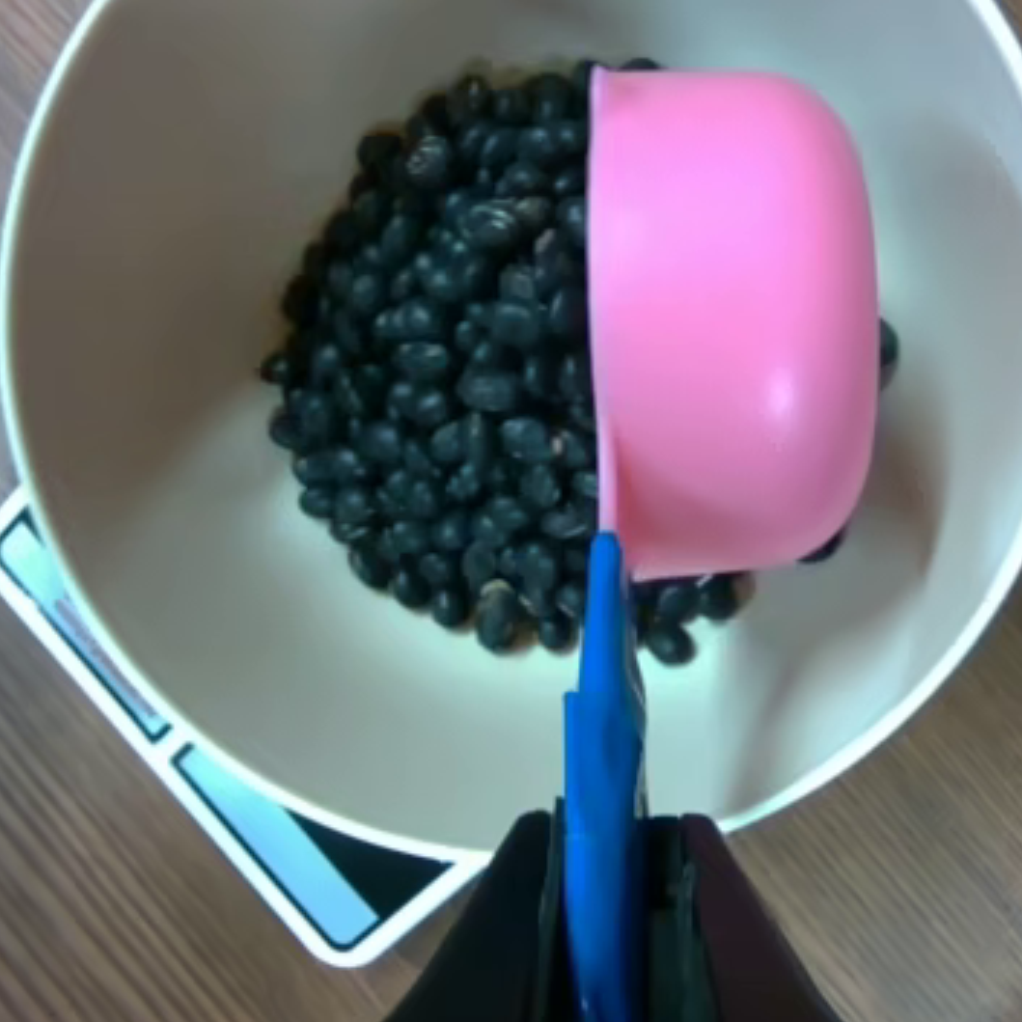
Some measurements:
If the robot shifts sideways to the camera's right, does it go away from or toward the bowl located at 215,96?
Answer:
away from
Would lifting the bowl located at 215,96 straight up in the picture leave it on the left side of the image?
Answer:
yes
